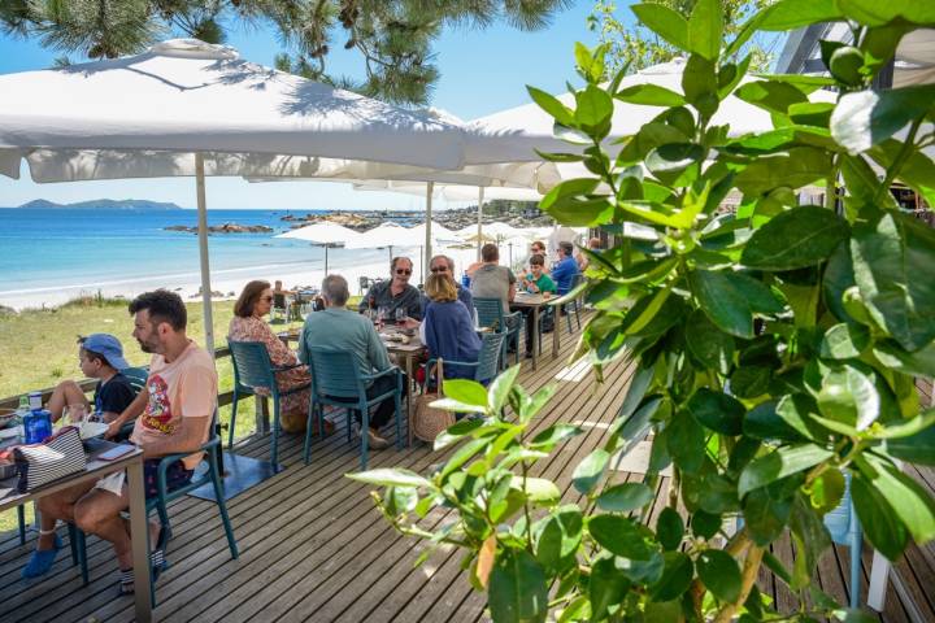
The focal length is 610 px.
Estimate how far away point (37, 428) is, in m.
2.74
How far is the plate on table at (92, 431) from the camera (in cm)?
275.2
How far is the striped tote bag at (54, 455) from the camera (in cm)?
237.1
